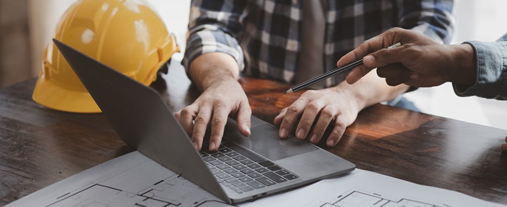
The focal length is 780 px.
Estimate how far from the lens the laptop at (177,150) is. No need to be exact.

33 inches.

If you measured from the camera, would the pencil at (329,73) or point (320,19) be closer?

The pencil at (329,73).

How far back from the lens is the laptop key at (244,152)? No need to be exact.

37 inches.

